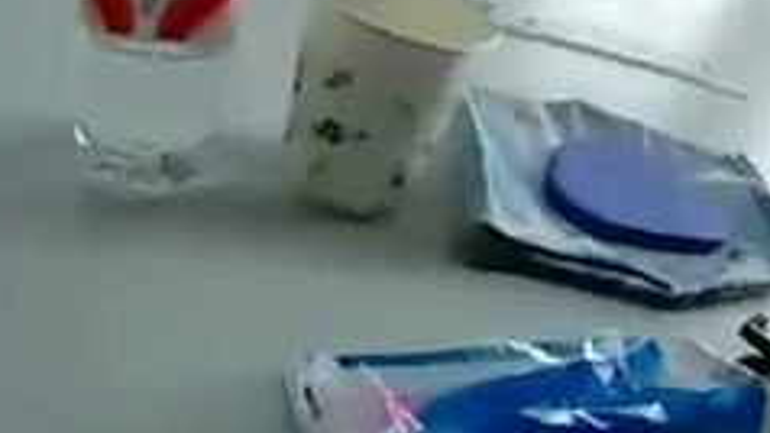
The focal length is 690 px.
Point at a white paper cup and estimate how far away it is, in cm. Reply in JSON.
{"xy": [393, 37], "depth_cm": 20.2}
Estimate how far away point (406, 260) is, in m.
0.248
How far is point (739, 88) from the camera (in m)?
0.540
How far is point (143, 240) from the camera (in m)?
0.220
